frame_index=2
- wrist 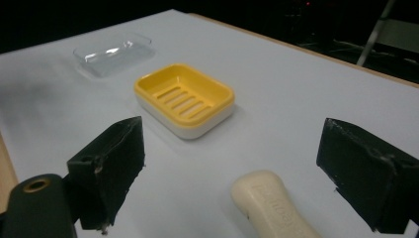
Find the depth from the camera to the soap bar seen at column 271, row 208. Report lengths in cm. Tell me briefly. The depth is 17.1 cm.
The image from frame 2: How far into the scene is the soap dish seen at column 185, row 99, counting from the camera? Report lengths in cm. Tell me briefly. That's 31.5 cm.
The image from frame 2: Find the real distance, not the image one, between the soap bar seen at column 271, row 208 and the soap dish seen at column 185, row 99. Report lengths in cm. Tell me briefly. Looks like 19.4 cm.
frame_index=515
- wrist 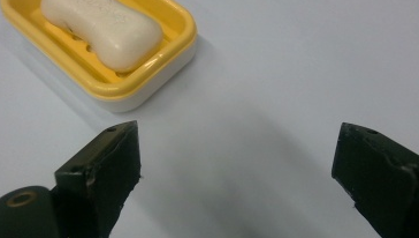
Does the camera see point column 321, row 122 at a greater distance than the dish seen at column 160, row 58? yes
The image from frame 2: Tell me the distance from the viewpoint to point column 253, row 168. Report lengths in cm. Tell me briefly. Estimated at 23.7 cm.
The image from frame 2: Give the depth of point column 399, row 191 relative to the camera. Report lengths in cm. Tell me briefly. Looks like 6.0 cm.
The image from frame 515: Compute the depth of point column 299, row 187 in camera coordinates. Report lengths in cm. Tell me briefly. I'd say 17.7 cm.
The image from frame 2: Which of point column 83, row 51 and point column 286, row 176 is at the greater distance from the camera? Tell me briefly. I think point column 83, row 51.
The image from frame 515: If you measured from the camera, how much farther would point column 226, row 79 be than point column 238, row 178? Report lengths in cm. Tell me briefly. The gap is 3.5 cm.
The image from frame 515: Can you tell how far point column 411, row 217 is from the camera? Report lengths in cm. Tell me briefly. It's roughly 6.3 cm from the lens.
